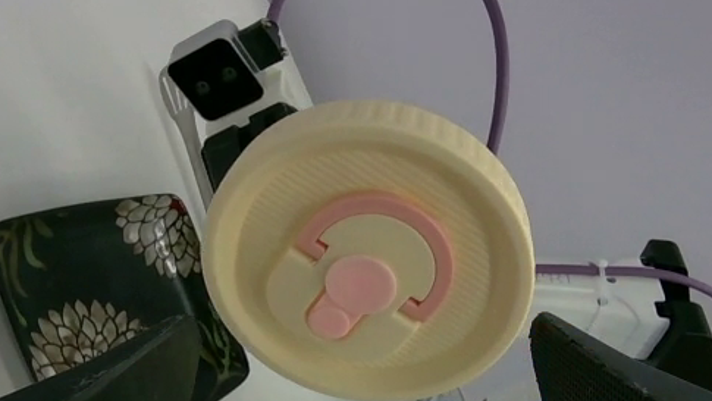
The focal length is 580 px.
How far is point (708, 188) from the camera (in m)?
0.735
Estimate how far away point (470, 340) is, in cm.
20.8
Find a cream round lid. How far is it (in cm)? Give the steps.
Position in the image: (369, 253)
Opposite edges: (203, 251), (532, 251)
Span in pixels = 532 − 203 = 329 px
True span ≈ 11.0 cm
Distance from the camera = focal length × true span / span in pixels = 580 × 11.0 / 329 = 19.4 cm
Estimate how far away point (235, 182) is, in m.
0.183
